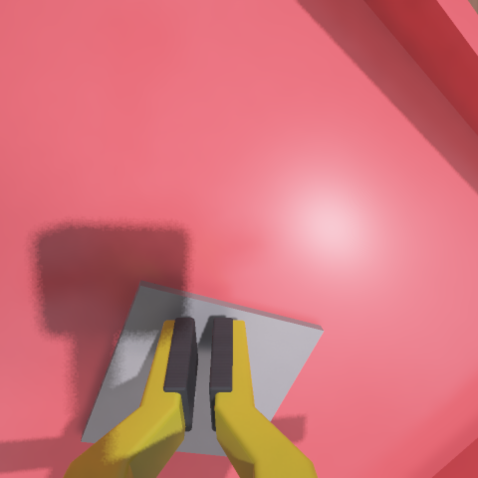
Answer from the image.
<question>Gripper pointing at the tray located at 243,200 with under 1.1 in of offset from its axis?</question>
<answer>No</answer>
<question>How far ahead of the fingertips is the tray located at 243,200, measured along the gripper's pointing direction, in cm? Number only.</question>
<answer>1.7</answer>
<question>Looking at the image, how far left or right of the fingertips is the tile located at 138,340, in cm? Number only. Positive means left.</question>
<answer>2.1</answer>
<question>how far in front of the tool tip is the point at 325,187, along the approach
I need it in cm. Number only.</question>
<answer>2.2</answer>
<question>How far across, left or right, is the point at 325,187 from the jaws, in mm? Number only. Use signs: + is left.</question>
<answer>-37</answer>
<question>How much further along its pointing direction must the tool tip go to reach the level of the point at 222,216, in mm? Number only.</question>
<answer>15</answer>
